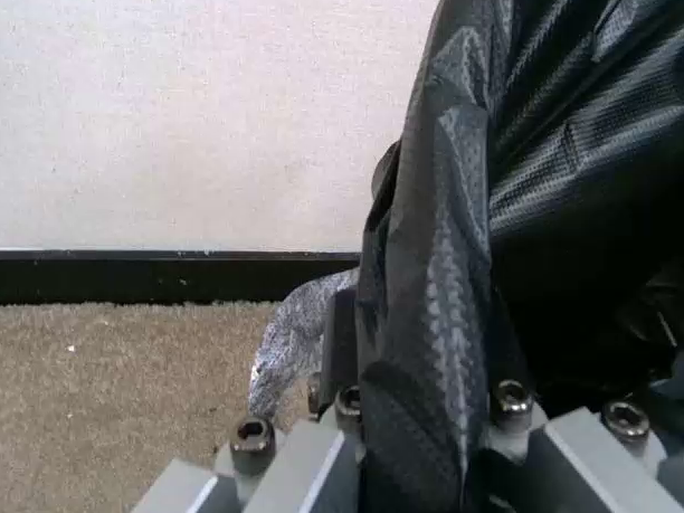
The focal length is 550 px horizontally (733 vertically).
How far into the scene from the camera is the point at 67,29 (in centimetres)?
46.3

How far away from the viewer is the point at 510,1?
0.09m

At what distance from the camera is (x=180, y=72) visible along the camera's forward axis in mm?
500

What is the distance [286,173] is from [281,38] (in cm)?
11.6

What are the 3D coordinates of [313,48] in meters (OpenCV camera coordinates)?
(-0.027, -0.147, 0.509)

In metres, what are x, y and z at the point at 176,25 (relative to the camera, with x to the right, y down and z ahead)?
(-0.145, -0.152, 0.477)

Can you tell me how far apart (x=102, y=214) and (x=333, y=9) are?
0.28 metres

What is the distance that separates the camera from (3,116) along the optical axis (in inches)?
19.41

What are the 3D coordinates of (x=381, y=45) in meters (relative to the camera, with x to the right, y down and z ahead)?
(0.038, -0.152, 0.518)

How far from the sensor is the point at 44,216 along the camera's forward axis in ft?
1.81

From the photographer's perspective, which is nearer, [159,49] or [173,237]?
[159,49]

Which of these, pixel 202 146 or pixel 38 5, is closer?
pixel 38 5

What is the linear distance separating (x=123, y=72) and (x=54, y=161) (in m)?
0.10

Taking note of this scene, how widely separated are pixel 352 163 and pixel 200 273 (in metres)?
0.19

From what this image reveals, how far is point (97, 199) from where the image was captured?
1.813ft

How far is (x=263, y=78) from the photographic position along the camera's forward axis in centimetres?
51.7

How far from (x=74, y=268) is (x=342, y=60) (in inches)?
12.88

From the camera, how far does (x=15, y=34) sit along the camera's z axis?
45.8 cm

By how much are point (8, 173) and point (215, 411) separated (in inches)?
10.27

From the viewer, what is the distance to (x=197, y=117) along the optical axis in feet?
1.73
